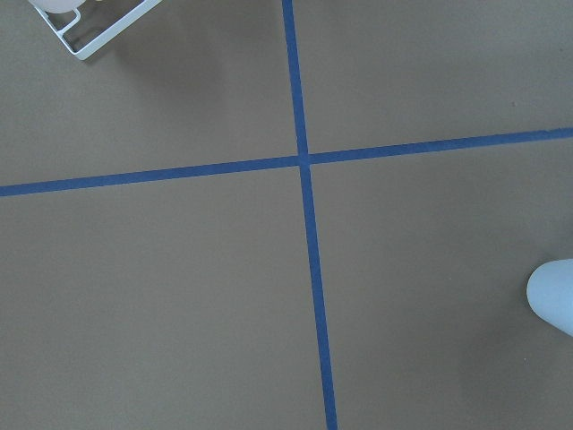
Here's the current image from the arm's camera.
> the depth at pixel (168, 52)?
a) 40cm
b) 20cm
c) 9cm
a)
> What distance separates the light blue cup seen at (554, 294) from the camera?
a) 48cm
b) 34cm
b)
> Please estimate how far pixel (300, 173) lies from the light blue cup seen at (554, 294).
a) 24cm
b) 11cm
a)
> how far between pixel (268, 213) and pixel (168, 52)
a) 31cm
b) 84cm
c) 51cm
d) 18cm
d)
